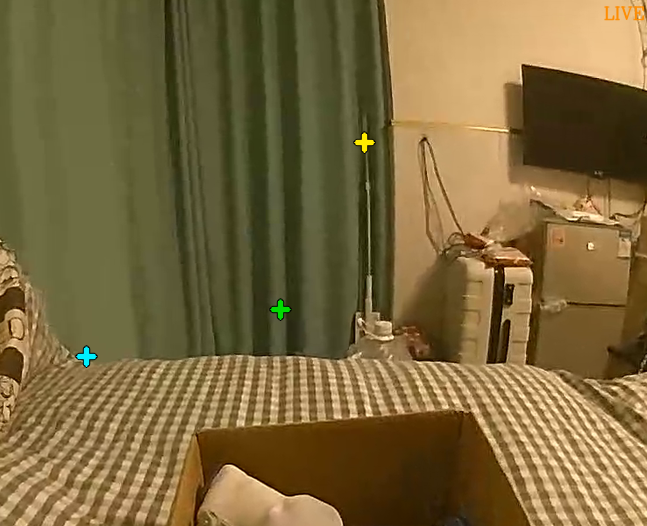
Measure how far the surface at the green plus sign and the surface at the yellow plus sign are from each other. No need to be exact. Estimated: 0.8 m.
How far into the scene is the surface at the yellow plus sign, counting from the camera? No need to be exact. I'd say 2.3 m.
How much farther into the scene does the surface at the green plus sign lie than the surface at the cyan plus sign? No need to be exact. The surface at the green plus sign sits 1.0 m further back.
